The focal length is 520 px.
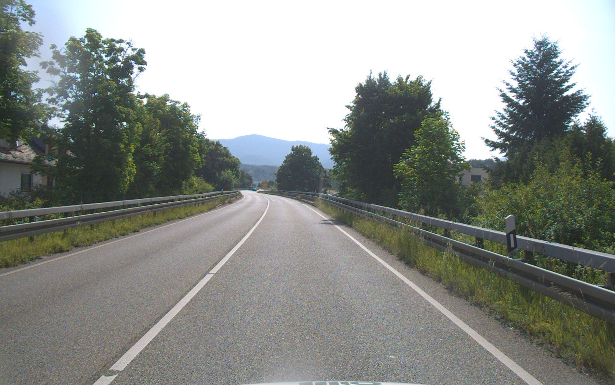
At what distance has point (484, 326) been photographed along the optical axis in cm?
679

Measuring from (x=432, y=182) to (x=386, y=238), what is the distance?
5.41 m

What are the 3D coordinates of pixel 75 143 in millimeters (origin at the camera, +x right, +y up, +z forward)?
(-9677, 1797, 21125)

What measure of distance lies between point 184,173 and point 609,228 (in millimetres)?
29938

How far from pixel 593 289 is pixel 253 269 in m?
6.24

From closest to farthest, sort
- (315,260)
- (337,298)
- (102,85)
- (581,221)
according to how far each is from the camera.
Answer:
(337,298)
(581,221)
(315,260)
(102,85)

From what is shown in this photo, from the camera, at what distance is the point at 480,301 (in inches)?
286

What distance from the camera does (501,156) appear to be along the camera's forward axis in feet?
148

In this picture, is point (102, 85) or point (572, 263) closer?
point (572, 263)

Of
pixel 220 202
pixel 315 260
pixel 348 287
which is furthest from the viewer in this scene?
pixel 220 202

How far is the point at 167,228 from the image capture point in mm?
19790

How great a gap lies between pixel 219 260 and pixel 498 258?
5.94 meters

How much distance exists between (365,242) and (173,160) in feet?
72.2

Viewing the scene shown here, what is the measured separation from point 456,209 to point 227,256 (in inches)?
338

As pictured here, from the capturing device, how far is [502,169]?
41618mm

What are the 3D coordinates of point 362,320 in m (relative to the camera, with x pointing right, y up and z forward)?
(0.60, -1.49, 6.20)

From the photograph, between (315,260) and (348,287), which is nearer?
(348,287)

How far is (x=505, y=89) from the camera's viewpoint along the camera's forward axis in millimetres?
43707

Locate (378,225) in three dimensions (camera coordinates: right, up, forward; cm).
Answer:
(213, -110, 1667)

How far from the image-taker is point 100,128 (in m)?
21.6

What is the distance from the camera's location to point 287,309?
6.66 m

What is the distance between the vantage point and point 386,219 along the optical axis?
16.1 metres

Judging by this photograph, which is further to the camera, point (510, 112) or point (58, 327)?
point (510, 112)
